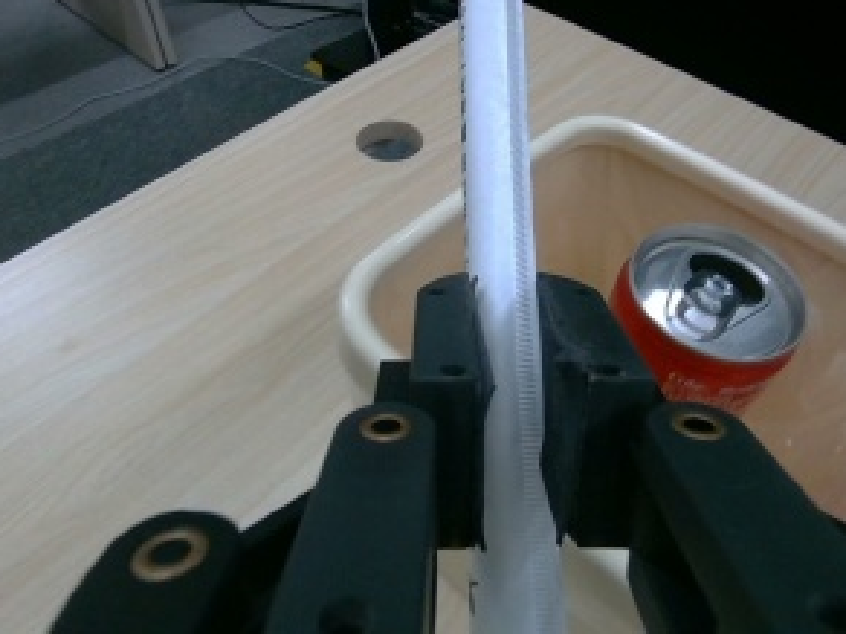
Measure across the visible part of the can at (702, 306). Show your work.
True size ~ 5.4 cm
Edges: (641, 245), (772, 376)
Apparent size = sqrt((772 - 641)**2 + (376 - 245)**2) = 185 px
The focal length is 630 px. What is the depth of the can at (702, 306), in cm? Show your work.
Depth = focal length * true size / apparent size = 630 * 5.4 / 185 = 18.4 cm
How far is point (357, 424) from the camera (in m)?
0.072
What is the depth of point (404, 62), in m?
0.545
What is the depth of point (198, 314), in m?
0.363
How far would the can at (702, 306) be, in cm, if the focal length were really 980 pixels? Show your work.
Depth = focal length * true size / apparent size = 980 * 5.4 / 185 = 28.6 cm
